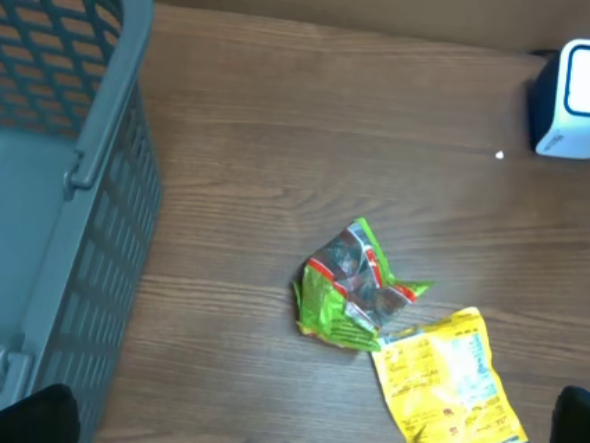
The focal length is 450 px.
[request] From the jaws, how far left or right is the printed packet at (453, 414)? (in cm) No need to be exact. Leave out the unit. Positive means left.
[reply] -15
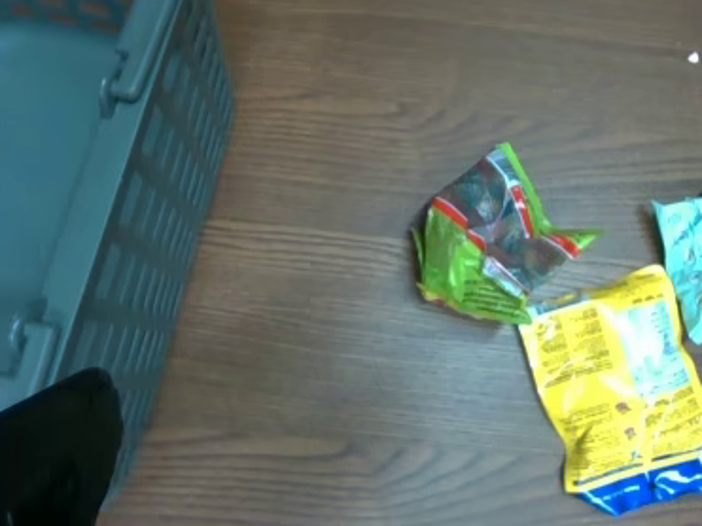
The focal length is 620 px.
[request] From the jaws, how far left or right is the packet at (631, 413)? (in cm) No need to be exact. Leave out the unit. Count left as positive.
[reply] -15
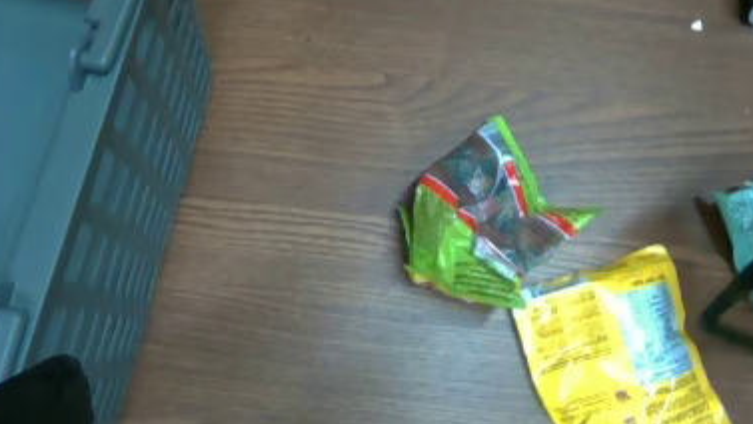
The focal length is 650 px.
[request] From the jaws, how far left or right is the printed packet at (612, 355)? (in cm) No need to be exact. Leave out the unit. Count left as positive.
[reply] -14
